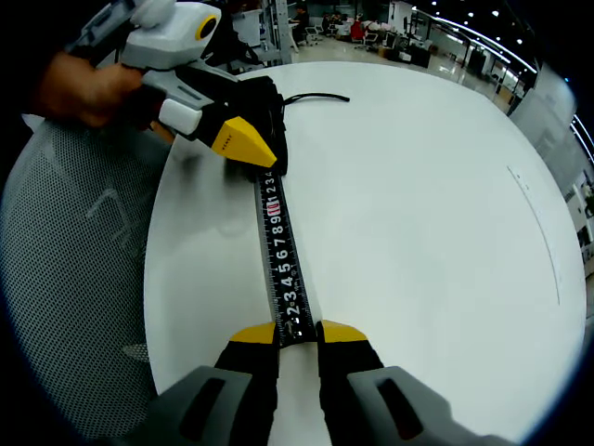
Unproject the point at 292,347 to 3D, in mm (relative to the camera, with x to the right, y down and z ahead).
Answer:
(-6, 81, 118)

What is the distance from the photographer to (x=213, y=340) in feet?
0.401

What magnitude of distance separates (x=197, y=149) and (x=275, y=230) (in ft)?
0.599

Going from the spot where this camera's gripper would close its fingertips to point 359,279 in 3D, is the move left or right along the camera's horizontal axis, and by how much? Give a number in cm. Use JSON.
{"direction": "right", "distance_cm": 4.0}

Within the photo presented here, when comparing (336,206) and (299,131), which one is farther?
(299,131)

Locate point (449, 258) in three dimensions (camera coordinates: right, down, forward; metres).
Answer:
(0.137, 0.027, 0.141)

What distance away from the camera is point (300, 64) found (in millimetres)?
376

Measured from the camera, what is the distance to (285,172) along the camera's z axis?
0.585ft

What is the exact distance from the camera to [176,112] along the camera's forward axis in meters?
0.101

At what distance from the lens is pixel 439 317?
0.120 metres

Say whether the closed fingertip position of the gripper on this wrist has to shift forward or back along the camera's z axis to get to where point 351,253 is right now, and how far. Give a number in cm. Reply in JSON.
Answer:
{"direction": "forward", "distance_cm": 2.5}

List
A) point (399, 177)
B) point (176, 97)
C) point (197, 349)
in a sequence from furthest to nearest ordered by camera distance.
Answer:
point (399, 177) > point (197, 349) > point (176, 97)

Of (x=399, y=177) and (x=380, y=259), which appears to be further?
(x=399, y=177)

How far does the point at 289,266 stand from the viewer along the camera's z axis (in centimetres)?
13.1

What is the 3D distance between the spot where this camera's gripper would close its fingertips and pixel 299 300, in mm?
18

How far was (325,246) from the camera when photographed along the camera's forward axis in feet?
0.505

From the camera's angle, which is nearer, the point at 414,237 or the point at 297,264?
the point at 297,264

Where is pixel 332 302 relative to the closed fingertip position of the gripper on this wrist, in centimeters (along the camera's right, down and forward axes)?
(1.9, -0.9, 0.9)

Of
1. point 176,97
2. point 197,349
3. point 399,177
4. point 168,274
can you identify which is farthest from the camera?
point 399,177

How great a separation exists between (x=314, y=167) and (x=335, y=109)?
134 millimetres

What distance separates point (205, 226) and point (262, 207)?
0.059m

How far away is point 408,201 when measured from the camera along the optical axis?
17.0 cm

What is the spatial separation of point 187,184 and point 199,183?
0.64 inches

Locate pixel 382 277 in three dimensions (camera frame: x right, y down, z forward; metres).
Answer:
(0.064, 0.037, 0.140)

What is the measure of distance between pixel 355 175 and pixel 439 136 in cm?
19.0

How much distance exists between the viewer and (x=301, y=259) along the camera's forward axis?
0.150 meters

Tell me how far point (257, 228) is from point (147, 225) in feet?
0.505
